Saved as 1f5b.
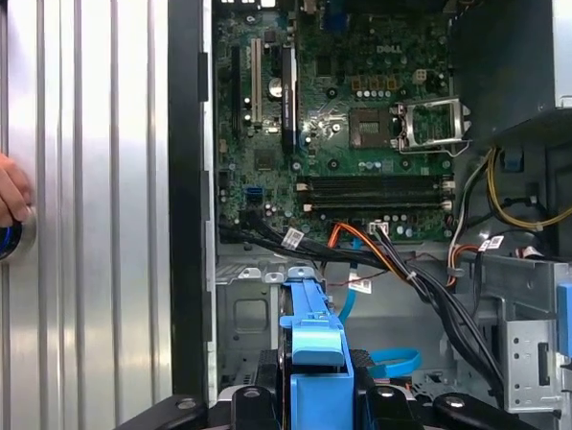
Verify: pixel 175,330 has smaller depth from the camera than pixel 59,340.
Yes

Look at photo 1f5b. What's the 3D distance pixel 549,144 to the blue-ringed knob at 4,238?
55.1 cm

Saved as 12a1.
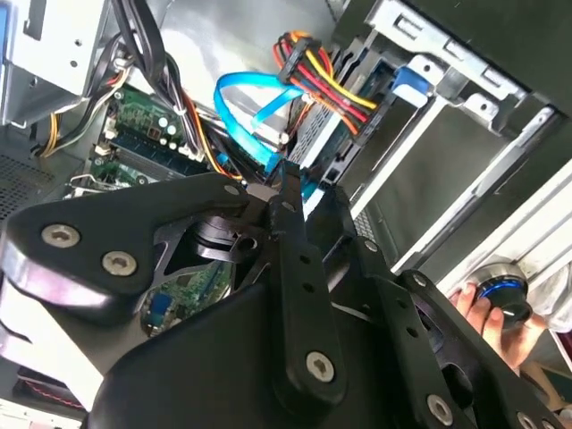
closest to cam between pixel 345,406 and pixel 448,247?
Pixel 345,406

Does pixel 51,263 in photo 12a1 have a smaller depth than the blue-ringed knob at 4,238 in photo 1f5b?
Yes

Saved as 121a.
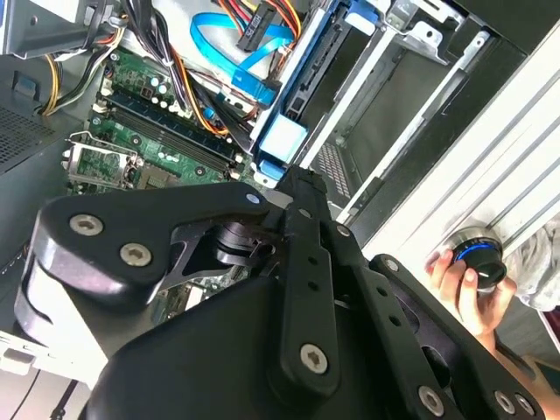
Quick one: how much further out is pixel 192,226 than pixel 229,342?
2.4 cm

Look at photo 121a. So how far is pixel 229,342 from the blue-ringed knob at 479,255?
43.5 cm

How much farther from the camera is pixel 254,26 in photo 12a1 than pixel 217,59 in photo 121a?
11.6 cm

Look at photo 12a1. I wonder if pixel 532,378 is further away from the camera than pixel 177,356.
Yes

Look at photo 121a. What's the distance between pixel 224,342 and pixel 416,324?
6.6 cm

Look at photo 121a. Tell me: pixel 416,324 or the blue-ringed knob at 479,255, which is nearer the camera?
Pixel 416,324

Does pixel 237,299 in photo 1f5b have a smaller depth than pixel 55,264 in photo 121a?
No

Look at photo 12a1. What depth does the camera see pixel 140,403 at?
5.1 cm

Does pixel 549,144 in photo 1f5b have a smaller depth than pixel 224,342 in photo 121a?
No

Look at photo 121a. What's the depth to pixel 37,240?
6.6 cm

